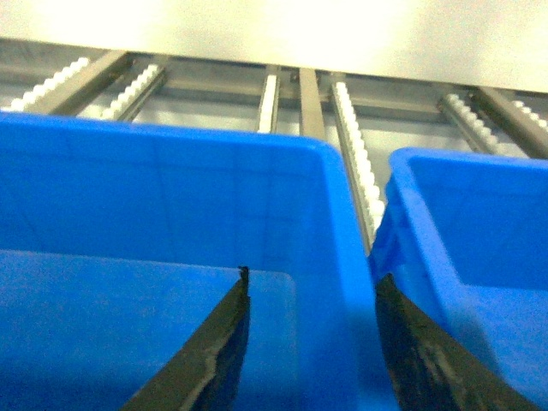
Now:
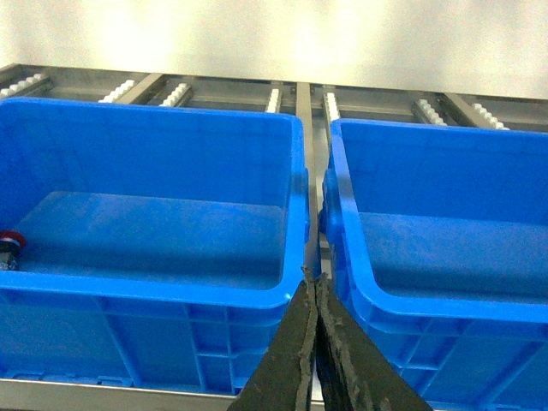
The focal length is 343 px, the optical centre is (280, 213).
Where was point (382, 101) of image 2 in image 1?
[403, 94]
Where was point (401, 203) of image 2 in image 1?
[476, 272]
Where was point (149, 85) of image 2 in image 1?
[107, 66]
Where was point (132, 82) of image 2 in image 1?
[86, 61]
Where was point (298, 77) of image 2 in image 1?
[300, 61]
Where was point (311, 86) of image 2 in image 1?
[316, 73]
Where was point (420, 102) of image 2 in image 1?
[450, 98]
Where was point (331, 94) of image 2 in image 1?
[342, 84]
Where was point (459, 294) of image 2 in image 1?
out of view
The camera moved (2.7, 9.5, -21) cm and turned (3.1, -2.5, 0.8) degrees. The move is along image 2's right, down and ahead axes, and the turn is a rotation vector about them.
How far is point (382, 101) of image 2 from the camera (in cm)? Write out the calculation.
In image 1: (403, 94)
Lens distortion: small
With the camera's turn undone = (403, 94) rotated by (-3.1, 2.5, -0.8) degrees = (416, 111)
Shift in x = 416 - 382 = 34 px
Pixels from centre = 416 - 280 = 136 px
Depth = (focal length * move right - pixels from centre * move ahead) / shift = (343 * 2.7 - 136 * (-21)) / 34 = (926.1 - (-2856)) / 34 = 3782.1 / 34 = 111.2 cm
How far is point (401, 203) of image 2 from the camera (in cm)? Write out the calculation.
In image 1: (476, 272)
Lens distortion: small
With the camera's turn undone = (476, 272) rotated by (-3.1, 2.5, -0.8) degrees = (500, 290)
Shift in x = 500 - 401 = 99 px
Pixels from centre = 500 - 280 = 220 px
Depth = (focal length * move right - pixels from centre * move ahead) / shift = (343 * 2.7 - 220 * (-21)) / 99 = (926.1 - (-4620)) / 99 = 5546.1 / 99 = 56.0 cm
